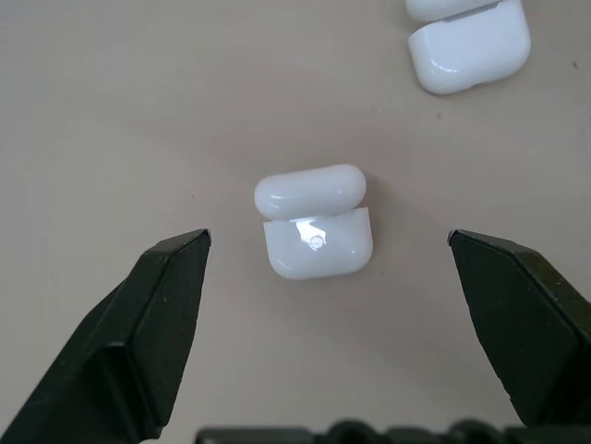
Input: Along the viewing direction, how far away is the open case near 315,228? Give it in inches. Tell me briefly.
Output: Looking through the camera, the open case near 315,228 is about 5.5 in away.
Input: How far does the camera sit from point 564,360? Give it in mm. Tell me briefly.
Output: The z-distance from the camera to point 564,360 is 61 mm.
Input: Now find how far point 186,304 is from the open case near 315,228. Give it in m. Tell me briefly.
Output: Straight-line distance, the open case near 315,228 to point 186,304: 0.070 m.
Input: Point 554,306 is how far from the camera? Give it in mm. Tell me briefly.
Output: The depth of point 554,306 is 64 mm.
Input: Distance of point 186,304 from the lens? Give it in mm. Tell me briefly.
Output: In this image, the depth of point 186,304 is roughly 80 mm.
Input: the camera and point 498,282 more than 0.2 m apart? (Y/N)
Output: N
